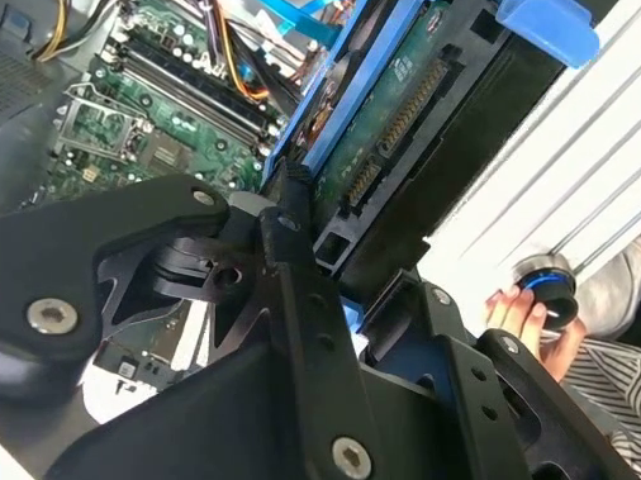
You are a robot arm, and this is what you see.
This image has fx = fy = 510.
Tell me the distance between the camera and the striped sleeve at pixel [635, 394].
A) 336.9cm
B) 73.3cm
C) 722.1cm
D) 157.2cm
B) 73.3cm
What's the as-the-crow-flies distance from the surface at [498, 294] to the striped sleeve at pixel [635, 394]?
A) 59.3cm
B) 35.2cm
B) 35.2cm
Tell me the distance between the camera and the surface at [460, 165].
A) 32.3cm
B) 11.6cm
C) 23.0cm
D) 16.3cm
B) 11.6cm
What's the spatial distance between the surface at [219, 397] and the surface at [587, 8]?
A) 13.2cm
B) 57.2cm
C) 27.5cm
C) 27.5cm
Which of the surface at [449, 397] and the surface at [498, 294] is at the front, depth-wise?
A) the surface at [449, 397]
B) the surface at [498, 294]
A) the surface at [449, 397]
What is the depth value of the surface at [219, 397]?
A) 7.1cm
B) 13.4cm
A) 7.1cm
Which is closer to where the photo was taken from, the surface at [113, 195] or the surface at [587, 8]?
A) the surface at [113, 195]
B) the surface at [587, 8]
A) the surface at [113, 195]
